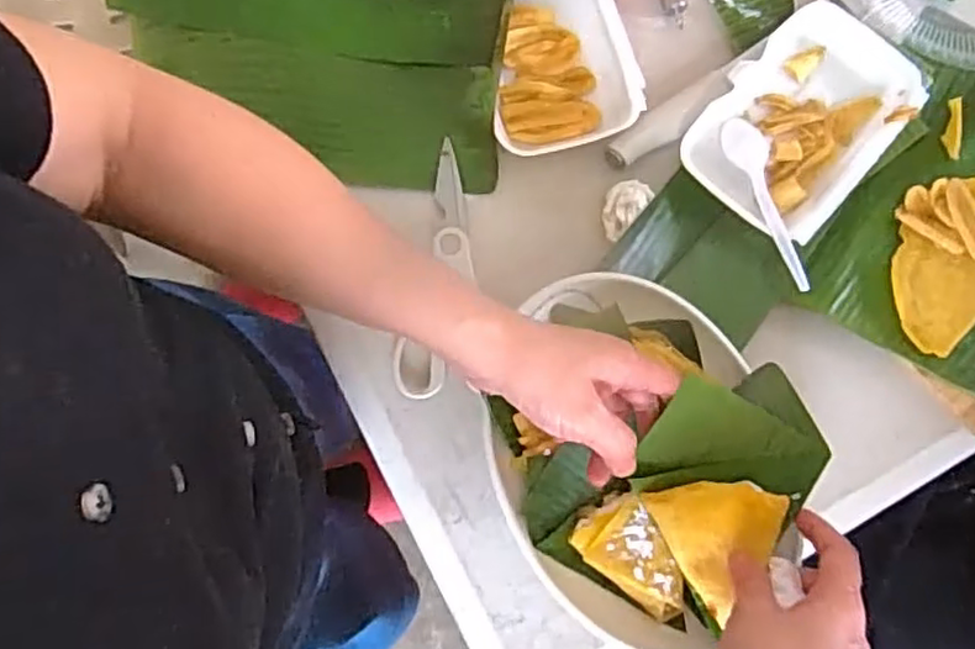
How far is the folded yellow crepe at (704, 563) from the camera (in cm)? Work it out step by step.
Endpoints: (642, 503), (789, 503)
True size ~ 8.8 cm
Size in the image = 789 - 642 = 147 px
Focal length ~ 800 px
Depth = focal length * true size / size in the image = 800 * 8.8 / 147 = 47.9 cm
